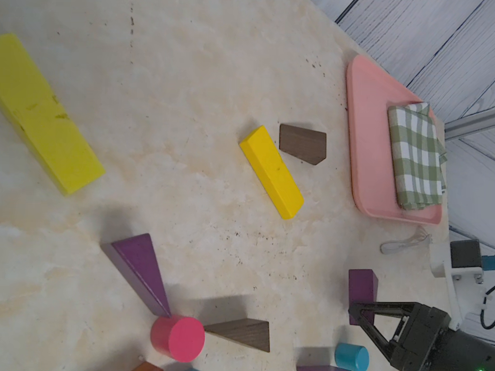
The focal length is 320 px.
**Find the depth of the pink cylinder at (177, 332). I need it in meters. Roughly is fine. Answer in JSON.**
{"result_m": 0.22}

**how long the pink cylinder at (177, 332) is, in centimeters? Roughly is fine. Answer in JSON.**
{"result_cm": 4}

